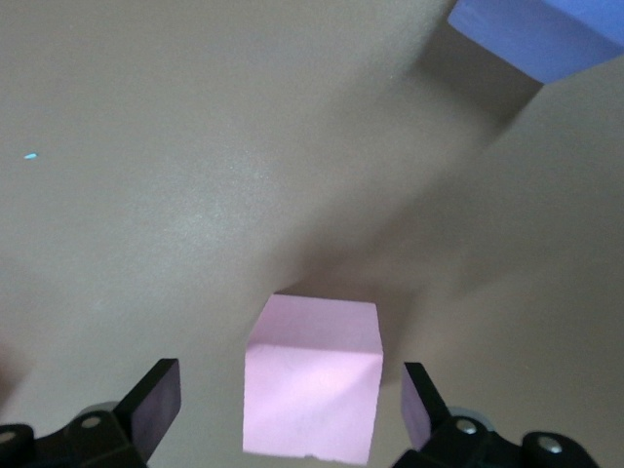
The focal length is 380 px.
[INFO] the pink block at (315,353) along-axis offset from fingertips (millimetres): 7
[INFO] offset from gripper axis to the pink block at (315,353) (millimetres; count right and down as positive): 10, -10
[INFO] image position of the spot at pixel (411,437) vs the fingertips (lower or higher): lower
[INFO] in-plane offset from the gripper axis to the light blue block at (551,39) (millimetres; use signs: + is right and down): 107, -144
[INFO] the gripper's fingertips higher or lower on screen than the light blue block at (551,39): lower
